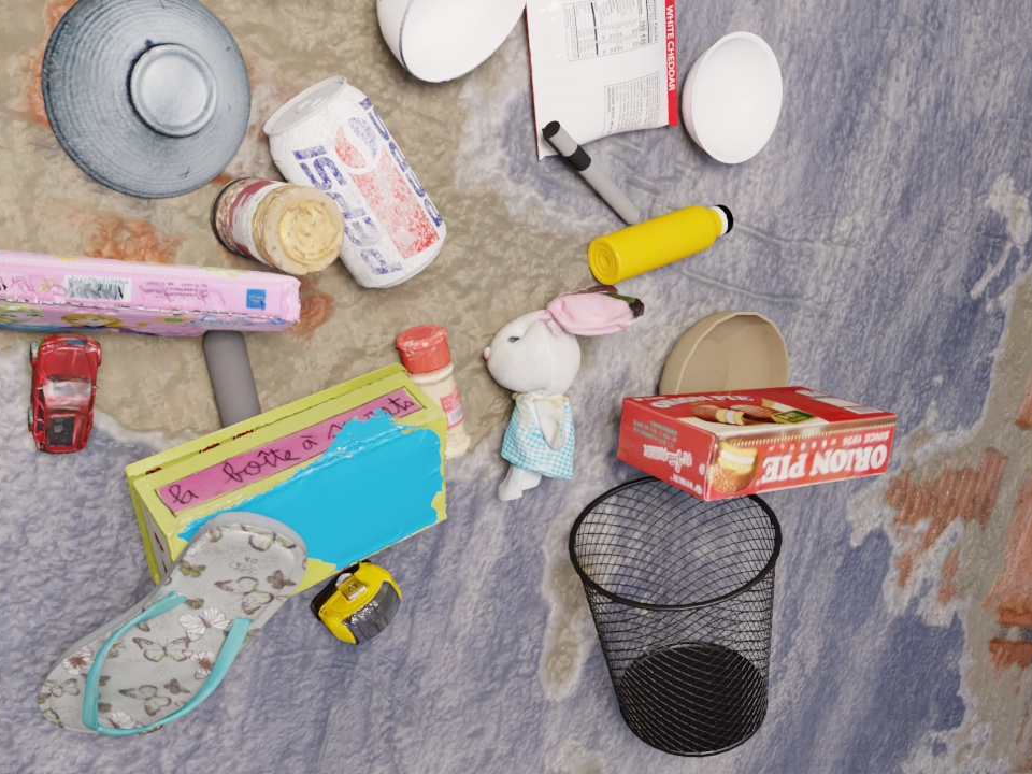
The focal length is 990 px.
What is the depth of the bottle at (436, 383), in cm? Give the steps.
Edges: (418, 325), (447, 458)
Real size ≈ 11.0 cm
Apparent size = √((447 − 418)² + (458 − 325)²) = 136 px
Distance = focal length × real size ÷ apparent size = 990 × 11.0 ÷ 136 = 80.1 cm
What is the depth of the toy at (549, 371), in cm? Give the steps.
Edges: (597, 286), (503, 500)
Real size ≈ 19.8 cm
Apparent size = √((597 − 503)² + (500 − 286)²) = 234 px
Distance = focal length × real size ÷ apparent size = 990 × 19.8 ÷ 234 = 83.8 cm
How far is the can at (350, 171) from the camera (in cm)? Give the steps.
Edges: (296, 95), (417, 274)
Real size ≈ 15.3 cm
Apparent size = √((417 − 296)² + (274 − 95)²) = 216 px
Distance = focal length × real size ÷ apparent size = 990 × 15.3 ÷ 216 = 70.1 cm
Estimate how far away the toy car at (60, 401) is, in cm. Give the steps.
Edges: (66, 333), (61, 453)
Real size ≈ 7.8 cm
Apparent size = √((66 − 61)² + (453 − 333)²) = 120 px
Distance = focal length × real size ÷ apparent size = 990 × 7.8 ÷ 120 = 64.3 cm
